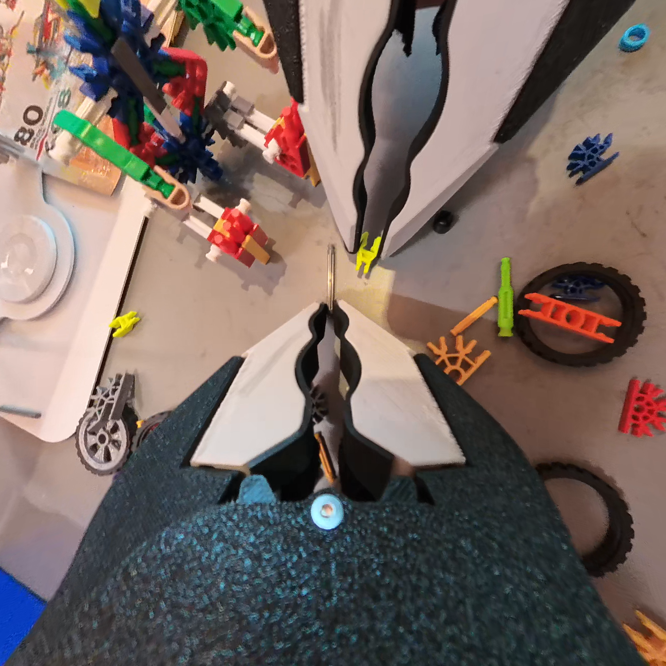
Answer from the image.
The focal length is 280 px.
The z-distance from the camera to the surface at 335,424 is 15.0cm.
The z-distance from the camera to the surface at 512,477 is 6.0cm.
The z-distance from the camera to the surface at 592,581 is 11.9cm.
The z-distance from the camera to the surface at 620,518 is 11.3cm.
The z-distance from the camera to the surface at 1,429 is 20.6cm.
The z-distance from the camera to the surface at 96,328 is 18.7cm.
